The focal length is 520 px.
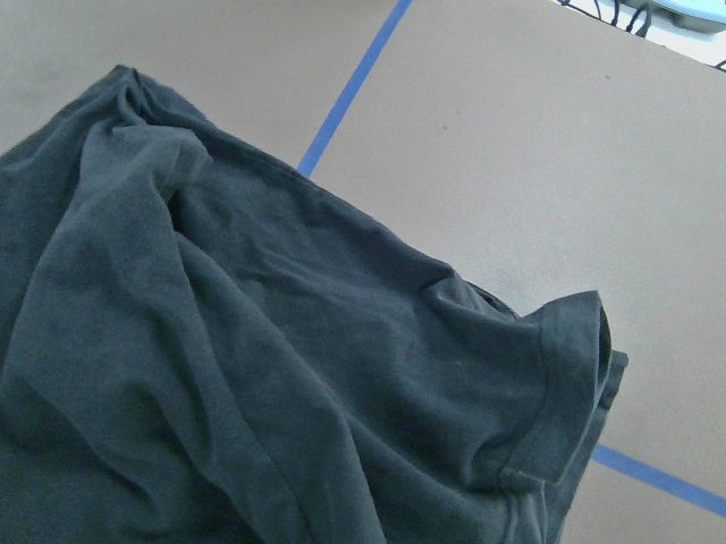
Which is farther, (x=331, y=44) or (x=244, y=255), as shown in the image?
(x=331, y=44)

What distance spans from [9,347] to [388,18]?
1.191ft

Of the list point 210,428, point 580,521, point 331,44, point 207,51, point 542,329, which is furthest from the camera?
point 331,44

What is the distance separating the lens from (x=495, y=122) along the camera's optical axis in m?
0.395

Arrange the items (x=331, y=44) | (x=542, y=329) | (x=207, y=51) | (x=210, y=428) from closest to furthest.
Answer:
(x=210, y=428), (x=542, y=329), (x=207, y=51), (x=331, y=44)

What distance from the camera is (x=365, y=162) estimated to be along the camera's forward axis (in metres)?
0.351

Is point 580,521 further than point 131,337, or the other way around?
point 580,521

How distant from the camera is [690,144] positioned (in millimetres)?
425

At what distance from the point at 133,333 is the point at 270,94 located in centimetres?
20.6

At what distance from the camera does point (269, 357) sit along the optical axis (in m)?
0.225

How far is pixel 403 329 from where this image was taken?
0.272 meters

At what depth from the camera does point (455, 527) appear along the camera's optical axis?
223mm

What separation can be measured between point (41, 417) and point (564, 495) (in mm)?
241

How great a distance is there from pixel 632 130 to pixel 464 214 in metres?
0.184

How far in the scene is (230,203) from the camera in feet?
0.994

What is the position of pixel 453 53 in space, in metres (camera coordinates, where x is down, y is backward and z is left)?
(-0.177, -0.427, -0.072)

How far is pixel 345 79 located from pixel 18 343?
27.2cm

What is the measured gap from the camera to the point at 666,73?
0.470 metres

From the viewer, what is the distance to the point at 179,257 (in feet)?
0.782

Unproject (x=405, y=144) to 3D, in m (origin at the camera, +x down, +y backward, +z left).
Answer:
(-0.088, -0.366, -0.029)

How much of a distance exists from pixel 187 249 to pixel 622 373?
238mm

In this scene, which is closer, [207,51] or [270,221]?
[270,221]

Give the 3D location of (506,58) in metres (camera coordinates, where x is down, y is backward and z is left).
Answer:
(-0.177, -0.437, -0.118)
